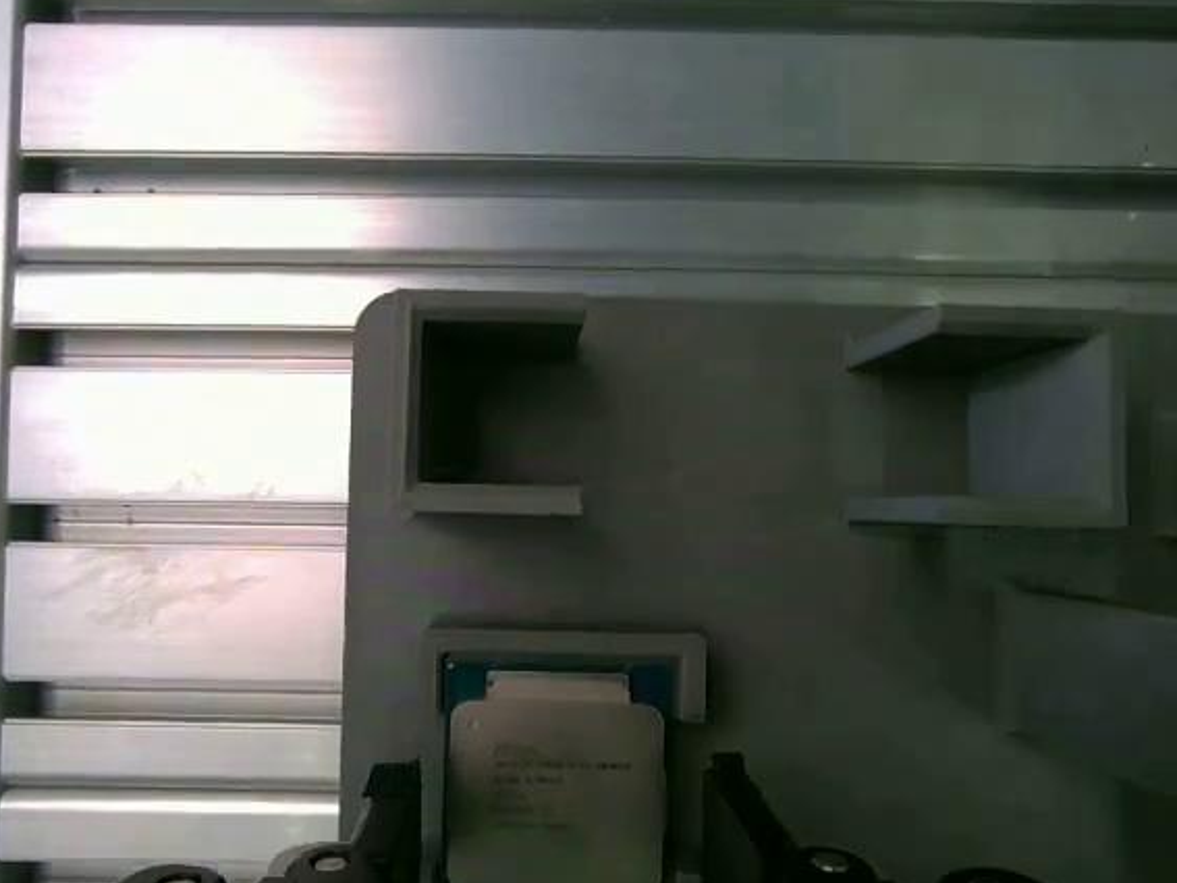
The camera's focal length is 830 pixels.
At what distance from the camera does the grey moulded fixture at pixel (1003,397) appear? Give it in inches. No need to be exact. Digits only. 7
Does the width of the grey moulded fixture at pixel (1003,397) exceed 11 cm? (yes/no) no
